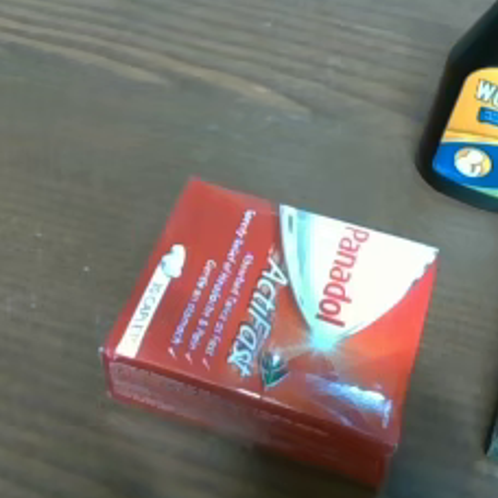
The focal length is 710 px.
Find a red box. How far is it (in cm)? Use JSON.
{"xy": [263, 339], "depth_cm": 20.4}
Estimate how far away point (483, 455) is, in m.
0.22
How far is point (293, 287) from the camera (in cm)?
21.5
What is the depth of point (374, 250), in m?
0.23
